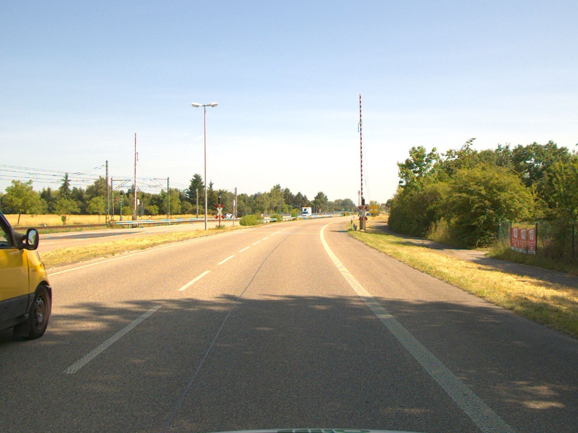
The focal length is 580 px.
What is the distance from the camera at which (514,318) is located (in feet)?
28.7

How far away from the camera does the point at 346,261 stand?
18787 millimetres

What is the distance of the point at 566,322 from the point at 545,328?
1.45 feet

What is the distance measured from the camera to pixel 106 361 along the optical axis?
6054mm

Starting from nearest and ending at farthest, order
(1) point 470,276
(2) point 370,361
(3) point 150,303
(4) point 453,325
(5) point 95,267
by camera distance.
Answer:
1. (2) point 370,361
2. (4) point 453,325
3. (3) point 150,303
4. (1) point 470,276
5. (5) point 95,267

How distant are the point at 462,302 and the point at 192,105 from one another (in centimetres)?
4034

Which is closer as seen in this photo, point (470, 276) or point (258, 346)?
point (258, 346)

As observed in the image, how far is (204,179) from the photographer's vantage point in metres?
47.8

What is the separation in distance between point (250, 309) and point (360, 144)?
45197 millimetres

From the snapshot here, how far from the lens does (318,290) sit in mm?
11715

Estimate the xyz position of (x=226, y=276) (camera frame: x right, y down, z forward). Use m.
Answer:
(-1.51, 1.38, 14.09)

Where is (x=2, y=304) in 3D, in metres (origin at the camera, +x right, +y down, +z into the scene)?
(-2.96, 0.87, 6.06)

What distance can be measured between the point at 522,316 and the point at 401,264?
364 inches

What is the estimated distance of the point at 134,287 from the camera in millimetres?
11796

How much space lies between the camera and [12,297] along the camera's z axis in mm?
6384

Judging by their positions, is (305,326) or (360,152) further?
(360,152)

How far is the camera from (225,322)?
26.9 ft

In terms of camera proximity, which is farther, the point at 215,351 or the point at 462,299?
the point at 462,299

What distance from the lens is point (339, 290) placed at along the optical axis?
38.6 feet

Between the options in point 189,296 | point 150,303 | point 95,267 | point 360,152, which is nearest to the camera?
point 150,303

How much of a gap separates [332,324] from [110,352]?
316 centimetres

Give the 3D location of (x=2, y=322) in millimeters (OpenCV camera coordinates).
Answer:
(-2949, 1034, 6021)

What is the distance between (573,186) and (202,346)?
22.5 meters
